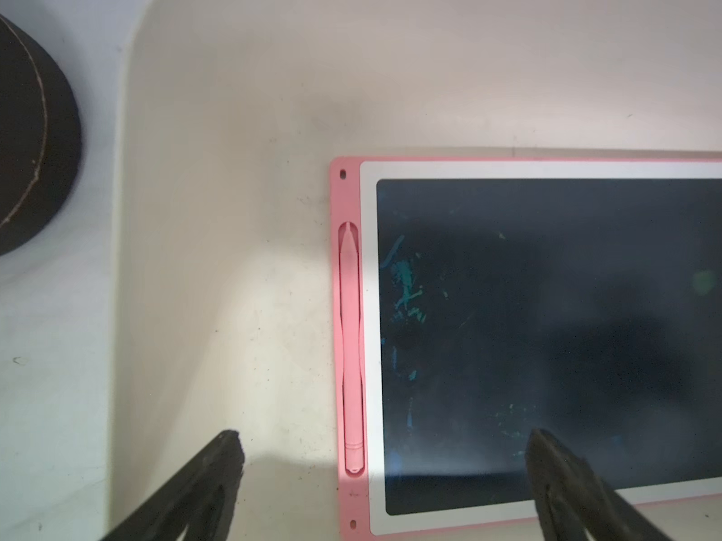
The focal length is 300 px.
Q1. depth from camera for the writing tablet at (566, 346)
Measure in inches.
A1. 6.2 in

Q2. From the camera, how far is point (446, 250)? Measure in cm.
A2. 15.4 cm

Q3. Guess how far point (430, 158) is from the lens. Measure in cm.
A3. 15.3 cm

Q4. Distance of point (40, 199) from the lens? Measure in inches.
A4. 5.7 in

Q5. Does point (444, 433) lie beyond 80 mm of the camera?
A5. yes

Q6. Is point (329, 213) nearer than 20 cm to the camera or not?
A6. yes

